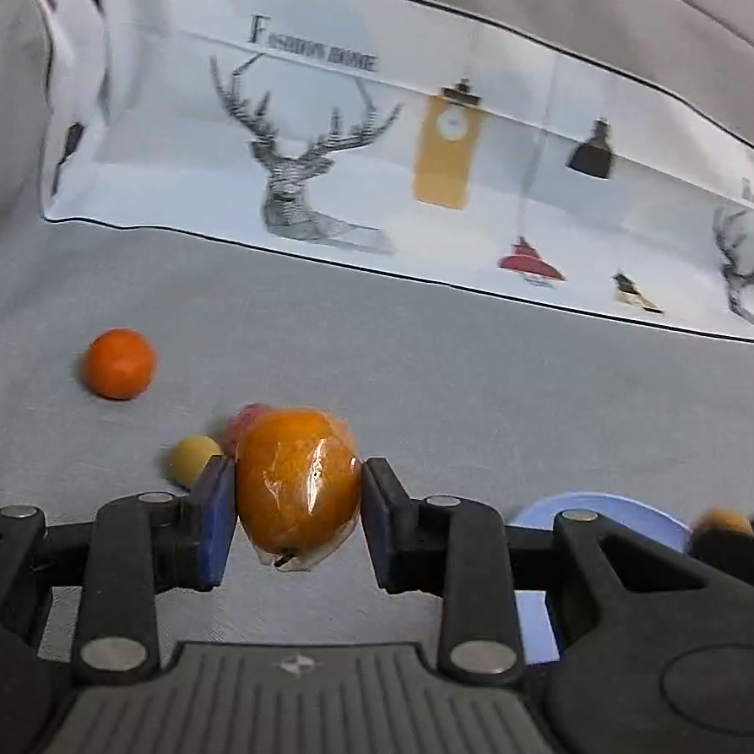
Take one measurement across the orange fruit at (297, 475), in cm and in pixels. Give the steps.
Actual span: about 3.9 cm
Endpoints: (294, 407), (303, 566)
Apparent span = sqrt((303 - 294)^2 + (566 - 407)^2) = 159 px
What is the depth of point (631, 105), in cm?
60.1
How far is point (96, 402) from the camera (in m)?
0.317
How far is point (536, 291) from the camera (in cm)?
58.3
